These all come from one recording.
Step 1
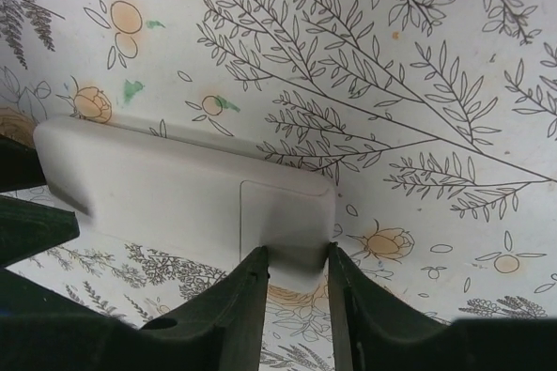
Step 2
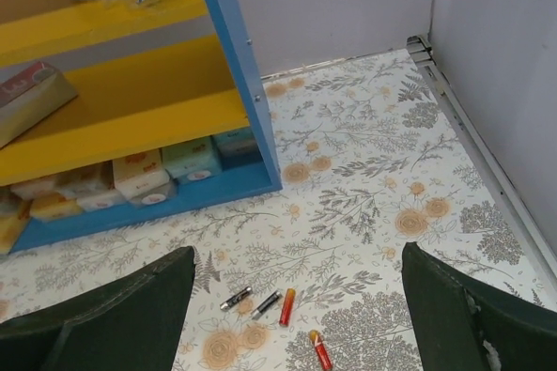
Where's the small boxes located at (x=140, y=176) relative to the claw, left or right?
left

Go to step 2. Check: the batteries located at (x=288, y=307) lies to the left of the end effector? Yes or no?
yes

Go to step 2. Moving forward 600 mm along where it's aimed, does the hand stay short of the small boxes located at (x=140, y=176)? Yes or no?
no

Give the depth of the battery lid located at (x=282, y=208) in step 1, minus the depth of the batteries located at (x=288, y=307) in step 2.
-292 mm

